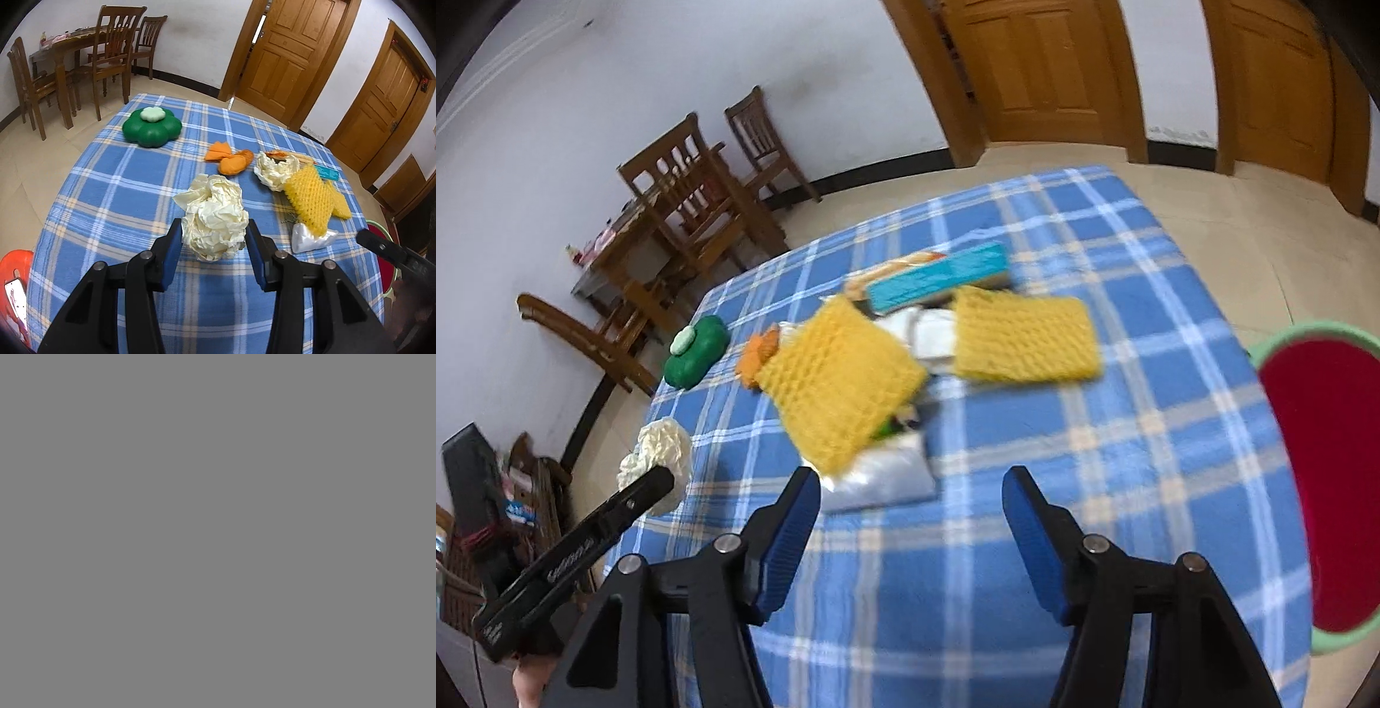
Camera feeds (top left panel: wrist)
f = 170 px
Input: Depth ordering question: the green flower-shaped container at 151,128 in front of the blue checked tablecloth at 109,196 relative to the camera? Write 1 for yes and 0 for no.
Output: 0
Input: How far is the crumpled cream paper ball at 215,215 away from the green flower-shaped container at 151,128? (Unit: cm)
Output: 17.9 cm
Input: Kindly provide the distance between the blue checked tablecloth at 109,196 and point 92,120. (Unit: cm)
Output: 139.3 cm
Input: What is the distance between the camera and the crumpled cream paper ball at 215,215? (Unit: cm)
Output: 10.1 cm
